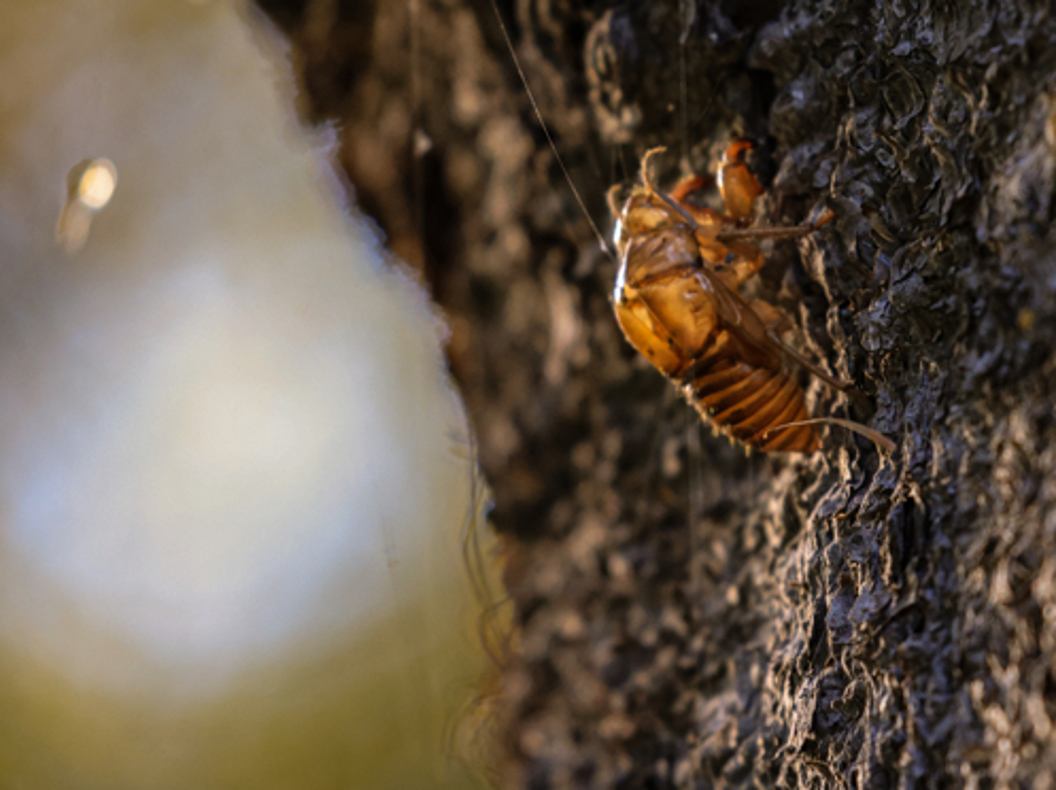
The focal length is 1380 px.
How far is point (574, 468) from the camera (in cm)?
14.5
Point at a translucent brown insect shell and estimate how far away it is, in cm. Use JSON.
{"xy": [710, 304], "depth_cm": 11.2}
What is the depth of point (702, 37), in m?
0.115
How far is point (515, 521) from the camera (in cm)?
15.2
